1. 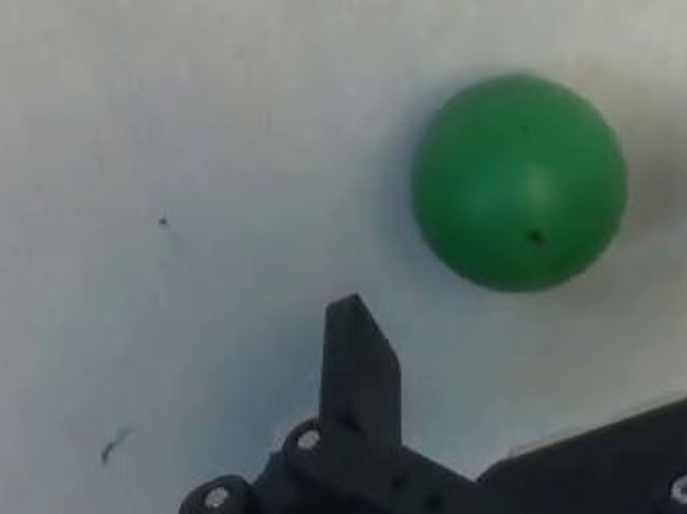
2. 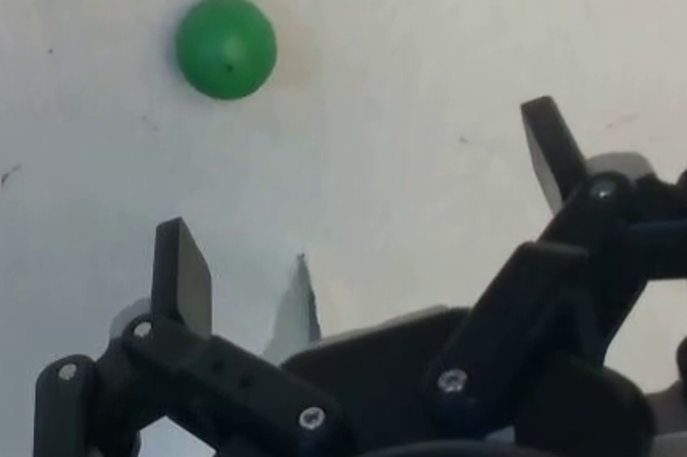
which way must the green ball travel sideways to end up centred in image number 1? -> Left.
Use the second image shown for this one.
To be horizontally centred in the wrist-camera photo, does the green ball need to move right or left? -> Right.
